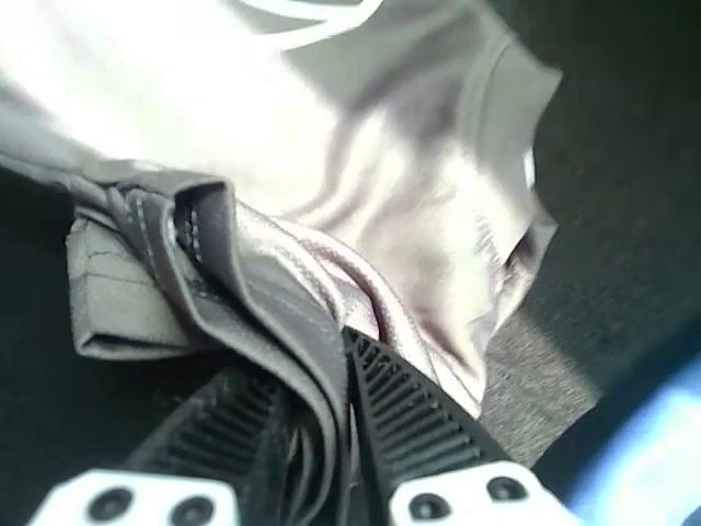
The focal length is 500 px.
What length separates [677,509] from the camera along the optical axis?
16.4 cm

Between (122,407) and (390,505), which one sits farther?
(122,407)

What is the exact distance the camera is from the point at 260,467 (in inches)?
3.32

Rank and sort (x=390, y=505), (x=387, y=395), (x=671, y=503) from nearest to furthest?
(x=390, y=505)
(x=387, y=395)
(x=671, y=503)

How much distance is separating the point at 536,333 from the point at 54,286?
0.590 feet

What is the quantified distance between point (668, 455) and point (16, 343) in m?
0.225

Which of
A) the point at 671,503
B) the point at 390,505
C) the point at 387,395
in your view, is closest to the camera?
the point at 390,505

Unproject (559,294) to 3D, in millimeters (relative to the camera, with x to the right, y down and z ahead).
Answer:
(86, 15, 200)

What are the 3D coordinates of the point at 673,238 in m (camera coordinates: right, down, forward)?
(0.134, -0.007, 0.205)

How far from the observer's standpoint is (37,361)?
0.563 ft

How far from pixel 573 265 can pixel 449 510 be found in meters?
0.151

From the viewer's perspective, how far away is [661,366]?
208 mm

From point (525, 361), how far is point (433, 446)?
0.422 ft

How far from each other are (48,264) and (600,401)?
21.9 cm

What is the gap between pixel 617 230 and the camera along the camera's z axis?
0.657 ft

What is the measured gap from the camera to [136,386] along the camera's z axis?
0.176 meters

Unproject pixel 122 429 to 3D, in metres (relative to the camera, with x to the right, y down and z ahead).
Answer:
(-0.079, 0.062, 0.178)

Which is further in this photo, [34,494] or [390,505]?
[34,494]

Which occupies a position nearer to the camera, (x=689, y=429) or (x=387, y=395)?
(x=387, y=395)

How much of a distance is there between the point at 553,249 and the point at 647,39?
8.7cm

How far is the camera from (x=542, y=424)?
0.208 metres

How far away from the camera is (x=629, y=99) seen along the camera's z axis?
0.635 feet

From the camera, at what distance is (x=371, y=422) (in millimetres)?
95
